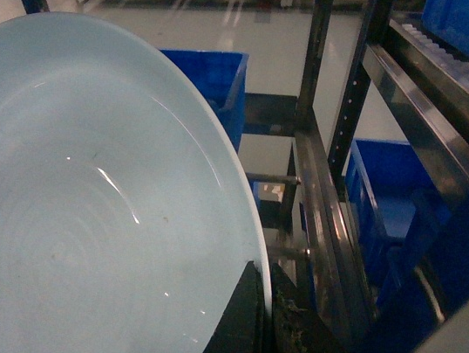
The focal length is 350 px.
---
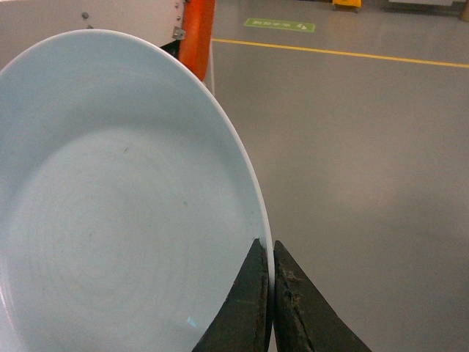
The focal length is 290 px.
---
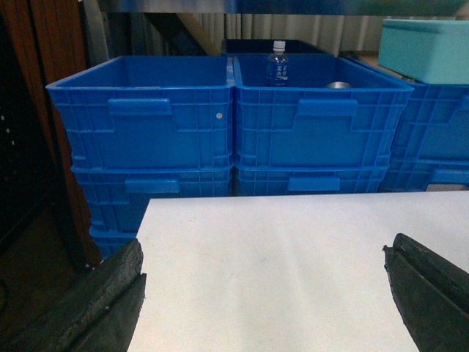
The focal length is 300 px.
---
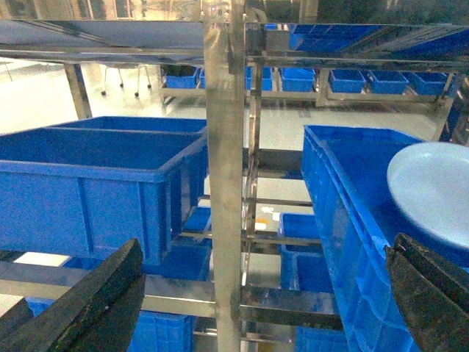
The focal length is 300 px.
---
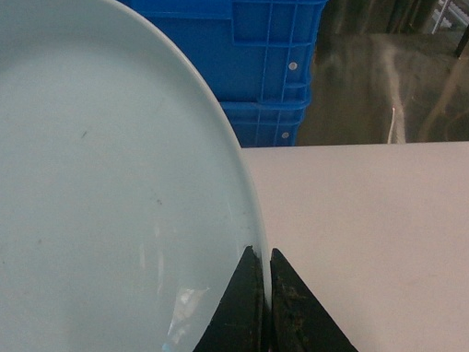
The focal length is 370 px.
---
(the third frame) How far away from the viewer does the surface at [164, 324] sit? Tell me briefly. It's roughly 0.350 m from the lens.
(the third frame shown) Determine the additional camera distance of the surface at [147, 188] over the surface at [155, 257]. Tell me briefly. Depth difference is 0.123 m.
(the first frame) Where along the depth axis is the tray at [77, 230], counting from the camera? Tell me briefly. The depth is 0.129 m.
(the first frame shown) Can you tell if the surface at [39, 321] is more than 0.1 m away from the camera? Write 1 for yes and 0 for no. 1
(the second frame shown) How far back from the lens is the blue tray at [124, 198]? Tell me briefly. Estimated at 0.130 m.
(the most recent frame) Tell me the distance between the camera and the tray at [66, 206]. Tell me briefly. Approximately 0.130 m.
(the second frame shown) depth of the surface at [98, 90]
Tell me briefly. Estimated at 0.130 m.
